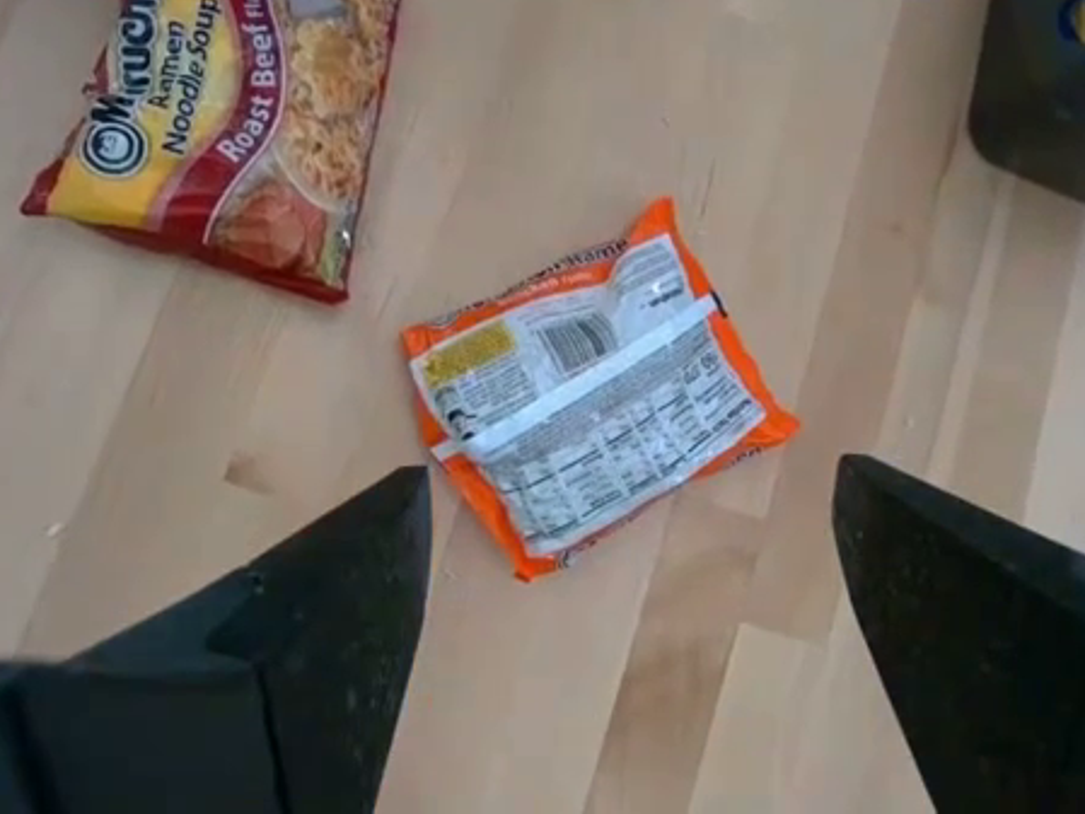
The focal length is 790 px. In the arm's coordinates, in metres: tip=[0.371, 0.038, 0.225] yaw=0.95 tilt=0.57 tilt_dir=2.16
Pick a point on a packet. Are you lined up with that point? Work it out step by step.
Packet: pixel (593, 399)
Going straight down, the gripper lands at: (452, 510)
Offset right in the image ≈ 0.053 m
Offset up in the image ≈ 0.045 m
Image right, in the arm's axes = (cos(yaw), sin(yaw)) = (cos(0.95), sin(0.95)) = (0.582, 0.813)
Image up, in the arm's axes = (-sin(yaw), cos(yaw)) = (-0.813, 0.582)
Move = offset right · image right + offset up · image up = 0.053 · (0.582, 0.813) + 0.045 · (-0.813, 0.582) = (-0.006, 0.069) m
Target = tip + move = (0.371, 0.038) + (-0.006, 0.069) = (0.365, 0.107) m
Length of the move = √((-0.006)² + 0.069²) = 0.069 m
Lined up (within 0.02 m)? 0.069 ≥ 0.02, so no
